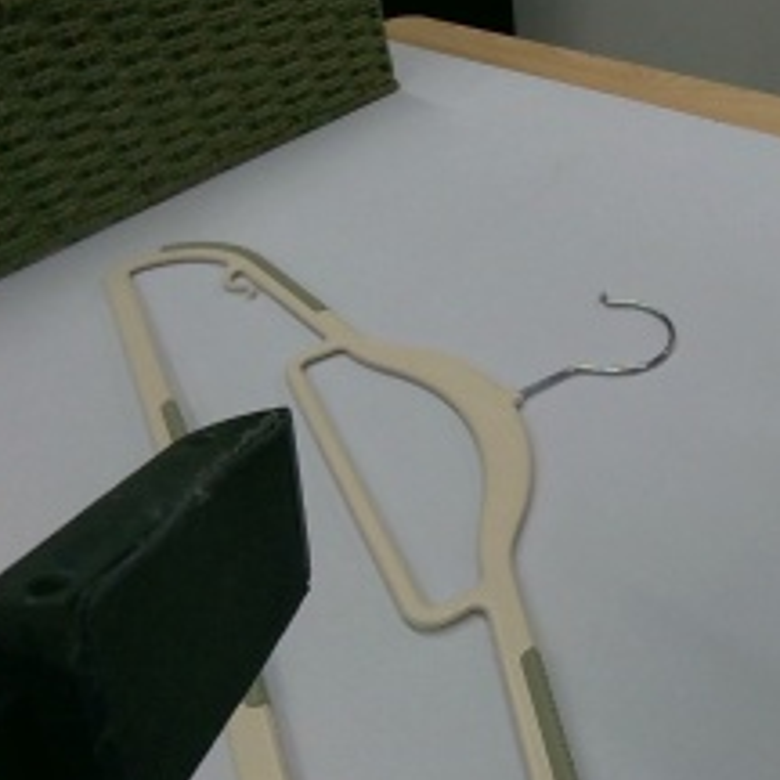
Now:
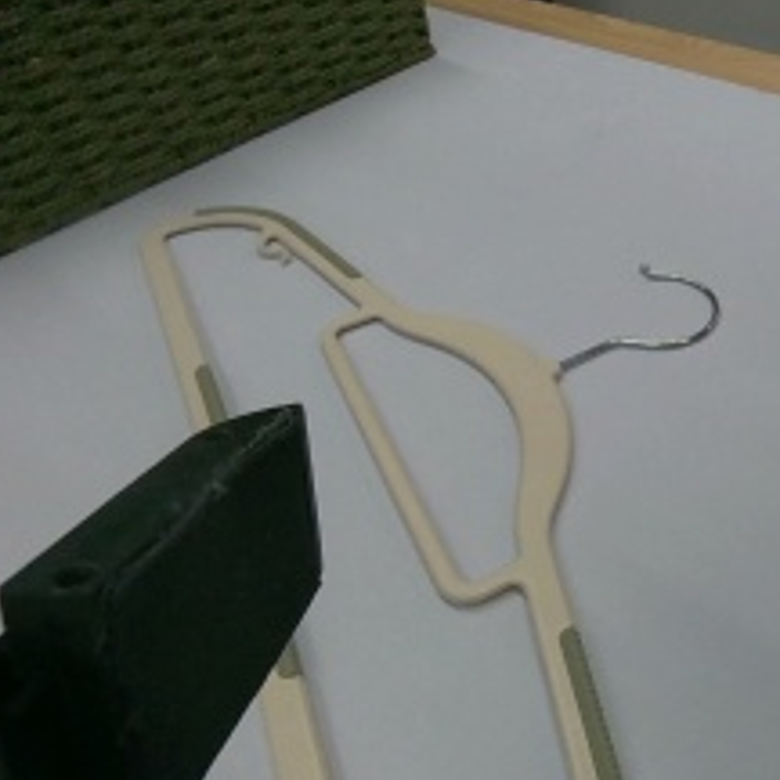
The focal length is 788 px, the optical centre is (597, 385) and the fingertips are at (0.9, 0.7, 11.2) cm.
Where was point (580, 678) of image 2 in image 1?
[541, 698]
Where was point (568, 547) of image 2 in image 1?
[530, 569]
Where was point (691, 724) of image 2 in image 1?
[650, 738]
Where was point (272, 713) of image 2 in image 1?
[238, 741]
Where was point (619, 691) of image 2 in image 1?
[580, 709]
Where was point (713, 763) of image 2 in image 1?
[671, 776]
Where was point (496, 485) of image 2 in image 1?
[459, 511]
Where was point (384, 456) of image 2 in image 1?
[349, 486]
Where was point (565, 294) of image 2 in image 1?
[526, 323]
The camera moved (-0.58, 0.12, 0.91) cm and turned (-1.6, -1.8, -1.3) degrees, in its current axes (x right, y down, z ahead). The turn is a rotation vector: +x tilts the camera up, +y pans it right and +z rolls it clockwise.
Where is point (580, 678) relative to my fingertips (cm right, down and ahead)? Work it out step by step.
Match in image 1: (541, 698)
Lens distortion: small
With the camera's turn undone = (541, 698) rotated by (1.6, 1.8, 1.3) degrees = (560, 671)
Parallax in x = 560 − 580 = -20 px
Pixels from centre = 560 − 597 = -37 px
Depth = (focal length × move right − pixels from centre × move ahead) / parallax = (788 × (-0.58) − (-37) × 0.91) / (-20) = (-457.04 − (-33.67)) / (-20) = -423.37 / (-20) = 21.2 cm
Right of the camera = (x − centre x) × depth / focal length = (580 − 597) × 21.2 / 788 = -0.5 cm
Down from the camera = (y − centre y) × depth / focal length = (678 − 385) × 21.2 / 788 = 7.9 cm
From the fingertips = (right, down, depth) − fingertips = (-0.5, 7.9, 21.2) − (0.9, 0.7, 11.2) = (-1.4, 7.2, 10.0) cm
Between the fingers? no
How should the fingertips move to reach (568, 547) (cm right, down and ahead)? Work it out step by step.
Match in image 1: (530, 569)
Lens distortion: small
With the camera's turn undone = (530, 569) rotated by (1.6, 1.8, 1.3) degrees = (551, 544)
Parallax in x = 551 − 568 = -17 px
Pixels from centre = 551 − 597 = -46 px
Depth = (focal length × move right − pixels from centre × move ahead) / parallax = (788 × (-0.58) − (-46) × 0.91) / (-17) = (-457.04 − (-41.86)) / (-17) = -415.18 / (-17) = 24.4 cm
Right of the camera = (x − centre x) × depth / focal length = (568 − 597) × 24.4 / 788 = -0.9 cm
Down from the camera = (y − centre y) × depth / focal length = (547 − 385) × 24.4 / 788 = 5.0 cm
From the fingertips = (right, down, depth) − fingertips = (-0.9, 5.0, 24.4) − (0.9, 0.7, 11.2) = (-1.8, 4.3, 13.2) cm
Between the fingers? no
